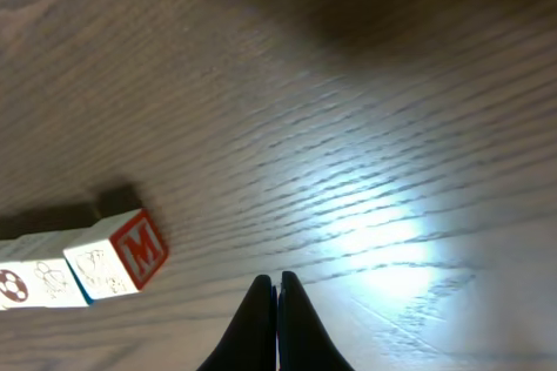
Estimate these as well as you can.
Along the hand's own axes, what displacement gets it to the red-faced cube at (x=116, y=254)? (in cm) 7 to the left, 3 down, 6 forward
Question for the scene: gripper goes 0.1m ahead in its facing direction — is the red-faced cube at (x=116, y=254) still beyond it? no
